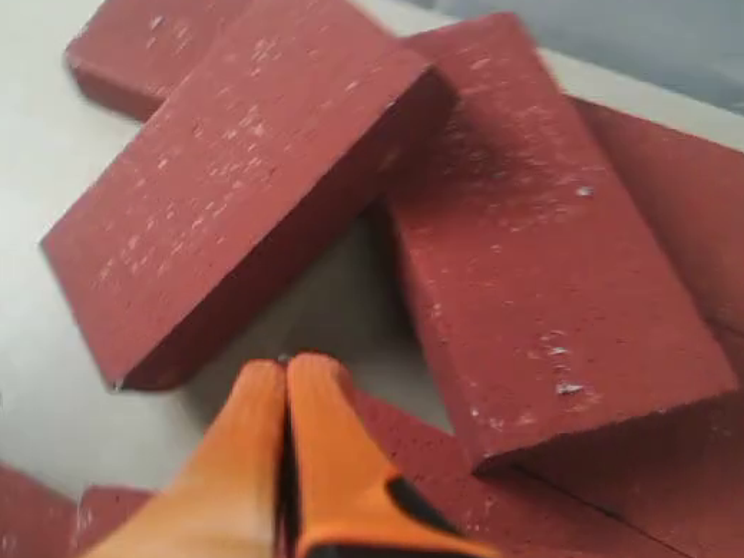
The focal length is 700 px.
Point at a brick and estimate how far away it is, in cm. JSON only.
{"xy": [281, 136], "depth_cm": 35.7}
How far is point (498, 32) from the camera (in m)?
0.415
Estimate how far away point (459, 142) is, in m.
0.382
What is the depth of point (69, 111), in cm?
52.1
